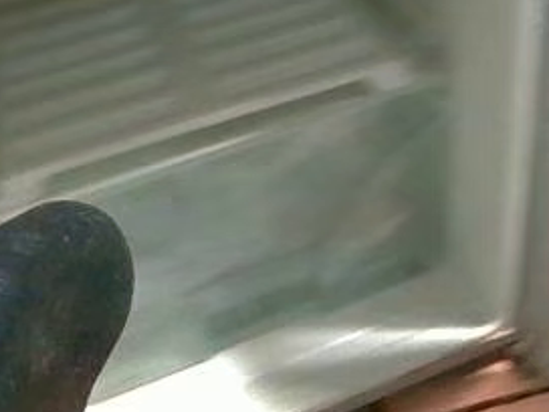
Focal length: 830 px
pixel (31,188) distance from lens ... 57.4 centimetres
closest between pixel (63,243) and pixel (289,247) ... pixel (63,243)
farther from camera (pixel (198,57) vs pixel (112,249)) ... pixel (198,57)
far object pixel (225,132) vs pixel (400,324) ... pixel (400,324)
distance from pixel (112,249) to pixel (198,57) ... 57.8 centimetres
